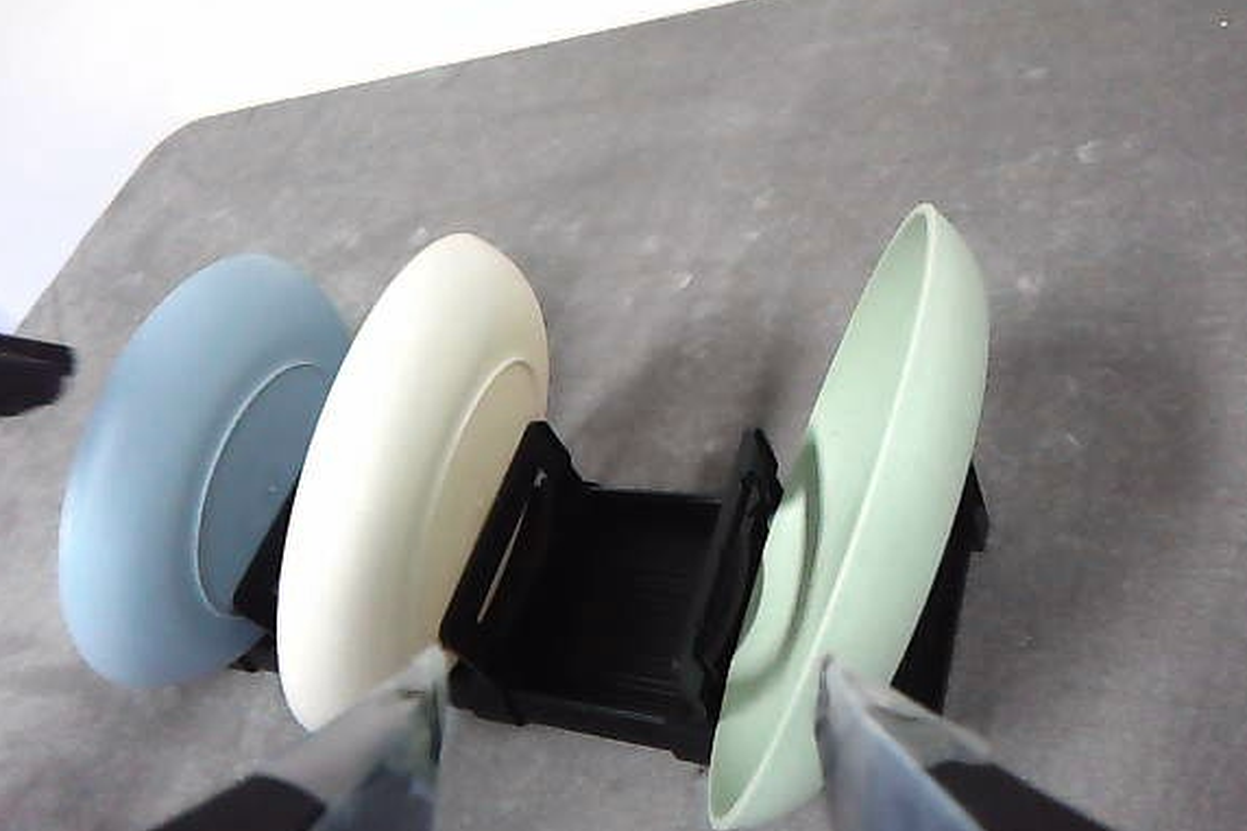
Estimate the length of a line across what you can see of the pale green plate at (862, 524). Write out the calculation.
Physical size ≈ 16.0 cm
Opposite edges: (755, 823), (963, 242)
Size in the image = √((963 - 755)² + (823 - 242)²) = 617 px
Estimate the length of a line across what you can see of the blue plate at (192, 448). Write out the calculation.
Physical size ≈ 18.3 cm
Opposite edges: (126, 684), (255, 256)
Size in the image = √((255 - 126)² + (684 - 256)²) = 447 px
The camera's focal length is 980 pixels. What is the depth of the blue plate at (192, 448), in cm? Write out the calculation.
Depth = focal length × physical size / size in the image = 980 × 18.3 / 447 = 40.1 cm
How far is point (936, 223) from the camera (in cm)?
25.5
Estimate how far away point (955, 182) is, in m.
0.501
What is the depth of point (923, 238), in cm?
28.8
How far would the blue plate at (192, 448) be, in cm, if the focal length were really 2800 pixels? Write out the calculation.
Depth = focal length × physical size / size in the image = 2800 × 18.3 / 447 = 114.6 cm
